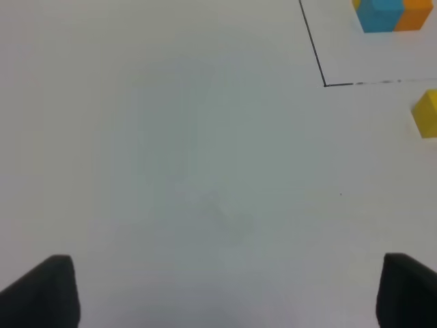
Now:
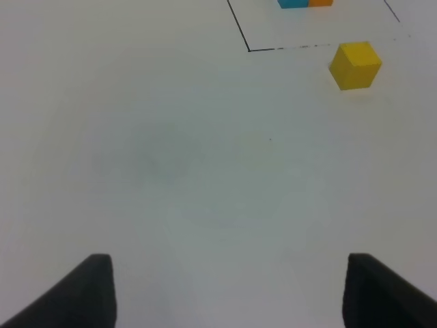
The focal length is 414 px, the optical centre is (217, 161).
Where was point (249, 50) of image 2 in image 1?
[325, 85]
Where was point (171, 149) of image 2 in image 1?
[237, 199]
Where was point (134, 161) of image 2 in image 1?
[200, 210]
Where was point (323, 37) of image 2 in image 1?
[409, 70]
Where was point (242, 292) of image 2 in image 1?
out of view
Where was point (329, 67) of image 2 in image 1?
[411, 110]
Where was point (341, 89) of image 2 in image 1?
[423, 136]
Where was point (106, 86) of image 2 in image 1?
[177, 123]
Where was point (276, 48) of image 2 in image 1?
[355, 83]
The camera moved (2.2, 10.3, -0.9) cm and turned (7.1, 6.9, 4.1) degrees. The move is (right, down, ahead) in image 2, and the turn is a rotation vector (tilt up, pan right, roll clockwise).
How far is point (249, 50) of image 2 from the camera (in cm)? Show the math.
Same point in image 1: (325, 85)
Lens distortion: small
Corrected for the turn = (325, 85) rotated by (-7.1, -6.9, -4.1) degrees = (268, 133)
Parallax in y = 133 - 50 = 83 px
Pixels from centre = 133 - 161 = -28 px
Depth = (focal length * move down - pixels from centre * move ahead) / parallax = (414 * 10.3 - (-28) * (-0.9)) / 83 = (4264.2 - 25.2) / 83 = 4239 / 83 = 51.1 cm
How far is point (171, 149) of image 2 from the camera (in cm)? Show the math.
Same point in image 1: (237, 199)
Lens distortion: small
Corrected for the turn = (237, 199) rotated by (-7.1, -6.9, -4.1) degrees = (192, 252)
Parallax in y = 252 - 149 = 103 px
Pixels from centre = 252 - 161 = 91 px
Depth = (focal length * move down - pixels from centre * move ahead) / parallax = (414 * 10.3 - 91 * (-0.9)) / 103 = (4264.2 - (-81.9)) / 103 = 4346.1 / 103 = 42.2 cm
